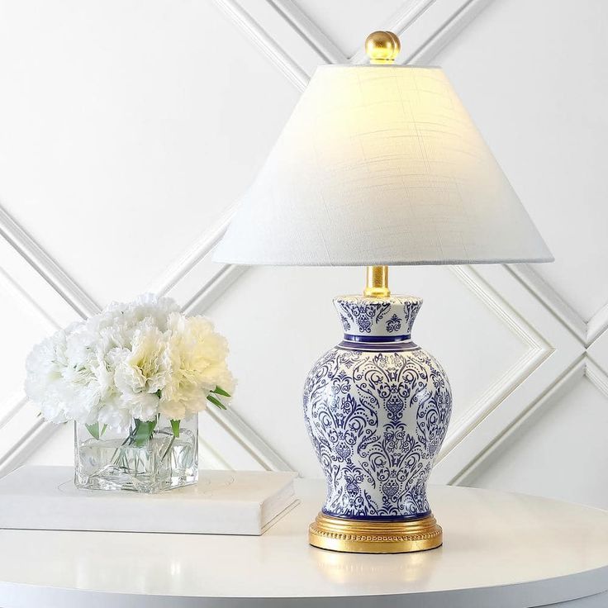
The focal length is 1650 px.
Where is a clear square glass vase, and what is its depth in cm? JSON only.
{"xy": [137, 456], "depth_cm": 189.4}
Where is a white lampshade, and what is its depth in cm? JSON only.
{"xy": [381, 182], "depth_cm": 164.8}
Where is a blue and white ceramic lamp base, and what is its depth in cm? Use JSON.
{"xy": [376, 429], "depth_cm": 172.8}
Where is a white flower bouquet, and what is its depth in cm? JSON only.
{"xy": [131, 386], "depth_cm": 182.5}
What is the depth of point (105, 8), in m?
2.371
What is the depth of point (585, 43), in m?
2.311
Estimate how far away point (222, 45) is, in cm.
235.2
